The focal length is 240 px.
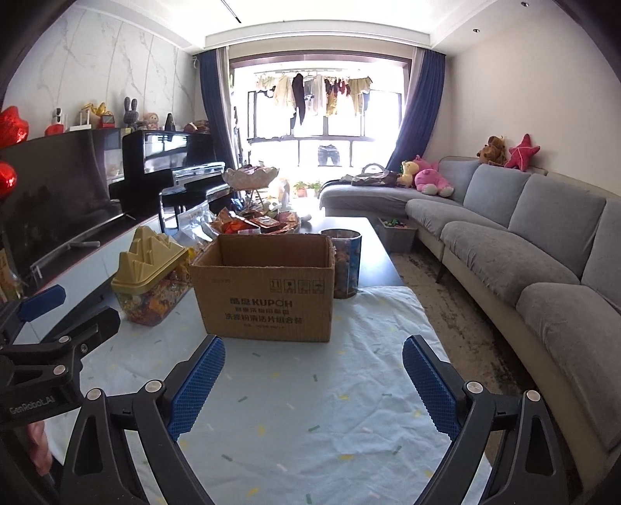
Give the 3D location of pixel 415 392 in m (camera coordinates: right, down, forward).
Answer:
(0.150, 0.186, 0.298)

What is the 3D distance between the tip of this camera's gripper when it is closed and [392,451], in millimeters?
229

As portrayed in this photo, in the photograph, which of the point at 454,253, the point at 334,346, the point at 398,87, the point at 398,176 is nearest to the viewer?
the point at 334,346

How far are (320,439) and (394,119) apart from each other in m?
3.946

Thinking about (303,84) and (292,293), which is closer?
(292,293)

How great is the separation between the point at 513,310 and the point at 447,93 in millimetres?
2829

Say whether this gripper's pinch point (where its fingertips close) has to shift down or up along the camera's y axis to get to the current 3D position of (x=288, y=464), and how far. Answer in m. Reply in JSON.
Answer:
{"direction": "down", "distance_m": 0.193}

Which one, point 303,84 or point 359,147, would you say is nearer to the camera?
point 303,84

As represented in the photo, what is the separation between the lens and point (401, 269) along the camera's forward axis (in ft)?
5.064

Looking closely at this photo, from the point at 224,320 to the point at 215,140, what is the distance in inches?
108.95

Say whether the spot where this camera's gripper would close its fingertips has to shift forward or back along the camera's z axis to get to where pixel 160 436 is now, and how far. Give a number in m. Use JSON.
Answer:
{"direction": "back", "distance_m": 0.084}

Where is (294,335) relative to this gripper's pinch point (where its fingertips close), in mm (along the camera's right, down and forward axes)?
(-35, 81, 271)

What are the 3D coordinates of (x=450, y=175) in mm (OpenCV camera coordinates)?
(1419, -951, 2058)

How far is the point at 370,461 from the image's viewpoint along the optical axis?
0.208 metres

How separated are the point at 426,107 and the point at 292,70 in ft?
6.309

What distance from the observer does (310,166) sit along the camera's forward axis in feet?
13.577

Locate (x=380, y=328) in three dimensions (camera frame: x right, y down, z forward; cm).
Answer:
(13.0, 11.7, 44.1)

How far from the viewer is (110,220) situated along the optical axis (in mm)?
1273

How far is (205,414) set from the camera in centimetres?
26.1

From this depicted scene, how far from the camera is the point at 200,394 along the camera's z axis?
0.265ft

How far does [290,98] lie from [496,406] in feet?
11.957

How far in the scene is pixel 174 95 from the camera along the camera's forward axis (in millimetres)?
1843

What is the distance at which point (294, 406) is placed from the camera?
29.0 cm

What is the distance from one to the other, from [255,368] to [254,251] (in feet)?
0.777

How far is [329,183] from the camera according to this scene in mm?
2431

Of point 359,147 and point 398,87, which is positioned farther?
point 359,147

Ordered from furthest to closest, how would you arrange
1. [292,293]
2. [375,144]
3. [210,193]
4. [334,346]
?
1. [375,144]
2. [210,193]
3. [334,346]
4. [292,293]
